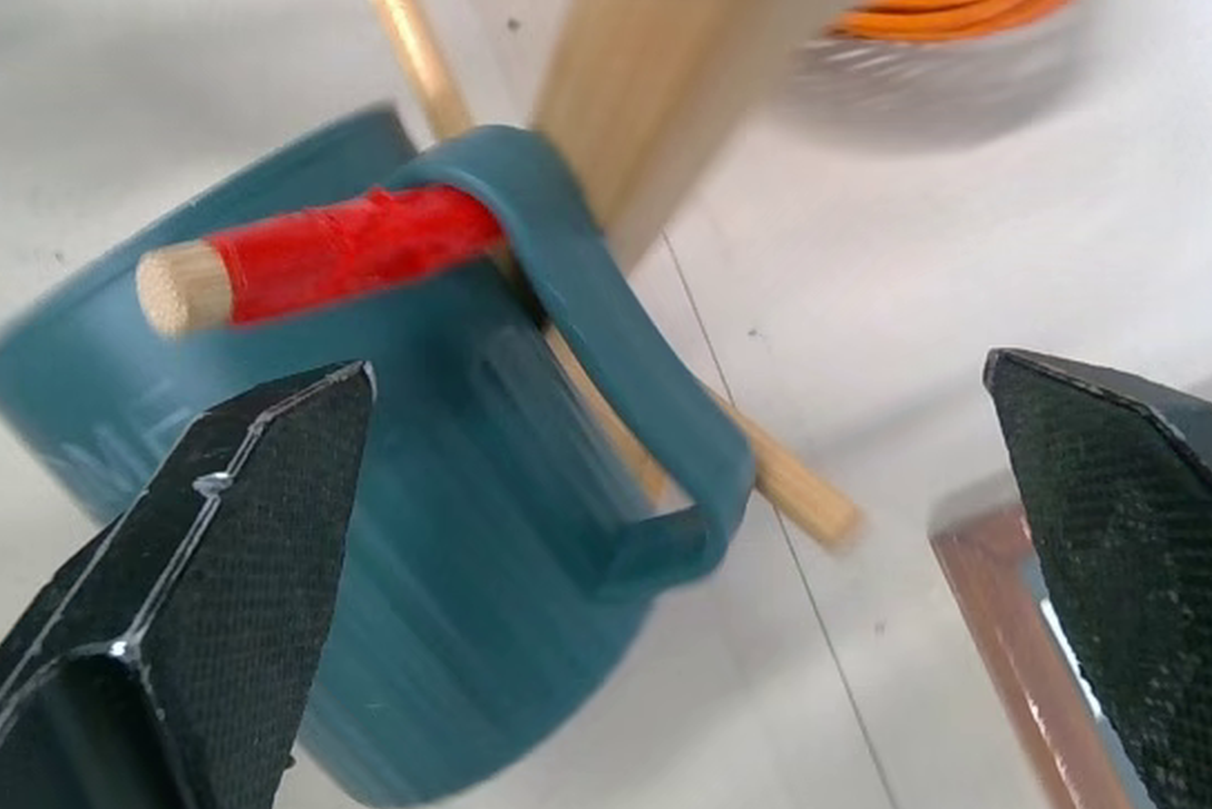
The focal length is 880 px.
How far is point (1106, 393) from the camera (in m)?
0.079
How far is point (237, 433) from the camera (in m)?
0.074
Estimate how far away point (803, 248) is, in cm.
32.6
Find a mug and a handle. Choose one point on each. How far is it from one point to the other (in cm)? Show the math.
Mug: at (511, 558), depth ≈ 13.6 cm
Handle: at (676, 400), depth ≈ 12.4 cm
Offset across the image ≈ 3.6 cm
Depth offset = 13.6 - 12.4 = 1.2 cm
Total distance = sqrt(offset across the image^2 + depth offset^2) = sqrt(3.6^2 + 1.2^2) = 3.8 cm
